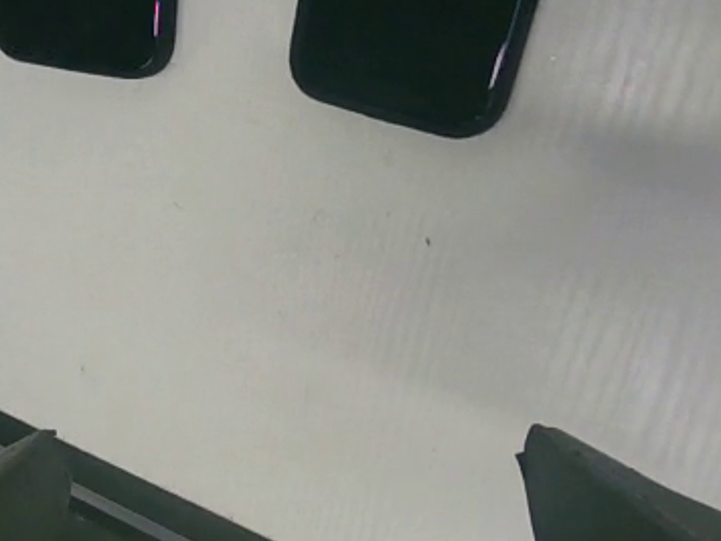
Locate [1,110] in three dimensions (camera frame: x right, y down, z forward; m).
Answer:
(-0.161, -0.072, 0.349)

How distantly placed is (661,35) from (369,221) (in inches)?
4.20

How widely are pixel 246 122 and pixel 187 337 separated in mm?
94

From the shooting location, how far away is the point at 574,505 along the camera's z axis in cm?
12.1

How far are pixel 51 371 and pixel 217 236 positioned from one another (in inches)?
4.97

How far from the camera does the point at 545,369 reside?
268 mm

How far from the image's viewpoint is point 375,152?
27.9cm

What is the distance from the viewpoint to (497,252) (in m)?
0.267

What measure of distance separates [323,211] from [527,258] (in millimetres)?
76

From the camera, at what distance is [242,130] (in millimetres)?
299

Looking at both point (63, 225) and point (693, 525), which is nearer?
point (693, 525)

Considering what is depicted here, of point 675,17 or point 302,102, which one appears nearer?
point 675,17

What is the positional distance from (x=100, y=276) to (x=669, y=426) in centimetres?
23.7

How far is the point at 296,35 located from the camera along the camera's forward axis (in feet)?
0.891

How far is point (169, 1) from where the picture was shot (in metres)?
0.297

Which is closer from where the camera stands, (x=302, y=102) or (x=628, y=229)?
(x=628, y=229)

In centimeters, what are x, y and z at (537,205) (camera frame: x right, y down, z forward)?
(5.6, -2.0, 25.9)

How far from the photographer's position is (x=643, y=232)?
24.7 centimetres

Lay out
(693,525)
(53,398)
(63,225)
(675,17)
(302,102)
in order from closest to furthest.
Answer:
(693,525) < (675,17) < (302,102) < (63,225) < (53,398)

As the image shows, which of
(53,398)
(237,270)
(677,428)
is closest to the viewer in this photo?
(677,428)

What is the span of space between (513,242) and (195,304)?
13.5 cm

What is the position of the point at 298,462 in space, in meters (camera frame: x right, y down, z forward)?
(-0.026, 0.079, 0.319)

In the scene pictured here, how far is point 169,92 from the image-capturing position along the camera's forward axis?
309 millimetres
